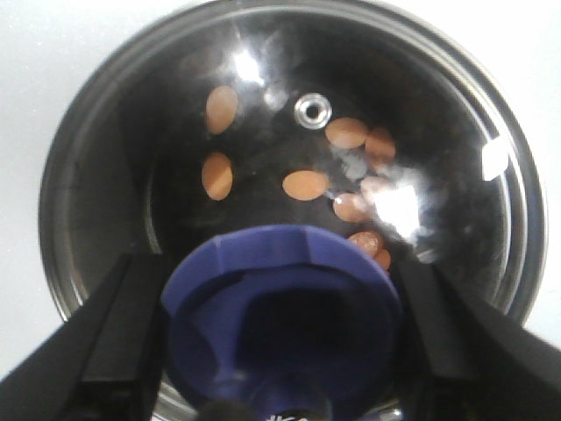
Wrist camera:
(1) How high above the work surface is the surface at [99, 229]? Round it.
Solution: It's 6 centimetres up.
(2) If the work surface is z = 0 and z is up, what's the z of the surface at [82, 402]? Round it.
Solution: Its height is 18 centimetres.
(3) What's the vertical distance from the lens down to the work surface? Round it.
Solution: The camera is at 25 centimetres.
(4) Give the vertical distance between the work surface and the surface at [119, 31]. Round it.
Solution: Its height is 0 centimetres.
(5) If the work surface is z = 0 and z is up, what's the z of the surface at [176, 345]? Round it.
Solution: It's 16 centimetres up.
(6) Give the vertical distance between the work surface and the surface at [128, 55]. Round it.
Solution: It's 7 centimetres up.
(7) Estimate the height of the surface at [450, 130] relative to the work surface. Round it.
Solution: Its height is 6 centimetres.
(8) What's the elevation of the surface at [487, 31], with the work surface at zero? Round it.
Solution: It's 0 centimetres up.
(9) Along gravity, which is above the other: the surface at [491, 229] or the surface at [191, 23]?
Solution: The surface at [491, 229] is higher.
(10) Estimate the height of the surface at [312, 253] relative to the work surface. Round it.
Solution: It's 16 centimetres up.
